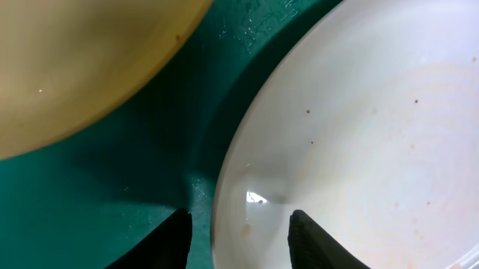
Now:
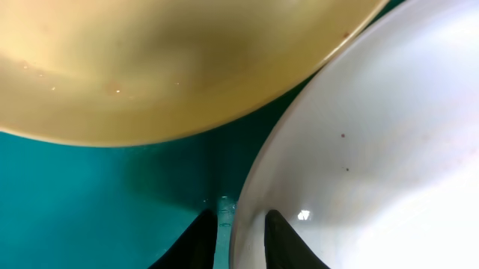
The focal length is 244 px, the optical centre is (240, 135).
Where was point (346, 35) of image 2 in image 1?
[178, 36]
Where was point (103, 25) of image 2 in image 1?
out of view
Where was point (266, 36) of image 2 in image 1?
[127, 35]
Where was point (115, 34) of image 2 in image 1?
out of view
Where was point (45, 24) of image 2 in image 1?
out of view
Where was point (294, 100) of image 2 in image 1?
[171, 97]
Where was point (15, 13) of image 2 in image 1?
out of view
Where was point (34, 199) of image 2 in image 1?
out of view
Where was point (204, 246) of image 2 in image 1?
on the gripper
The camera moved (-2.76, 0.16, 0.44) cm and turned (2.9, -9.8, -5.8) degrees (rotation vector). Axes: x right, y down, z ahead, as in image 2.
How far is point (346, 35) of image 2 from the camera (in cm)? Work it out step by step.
In image 1: (178, 36)
Lens distortion: small
Corrected for the turn = (178, 36) rotated by (-2.9, 9.8, 5.8) degrees = (231, 49)
Parallax in x = 231 − 346 = -115 px
Pixels from centre = 231 − 240 = -9 px
Depth = (focal length × move right − pixels from centre × move ahead) / parallax = (244 × (-2.76) − (-9) × 0.44) / (-115) = (-673.44 − (-3.96)) / (-115) = -669.48 / (-115) = 5.8 cm
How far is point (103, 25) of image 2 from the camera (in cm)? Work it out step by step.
In image 1: out of view, so can't triangulate
Estimated depth ≈ 8.1 cm
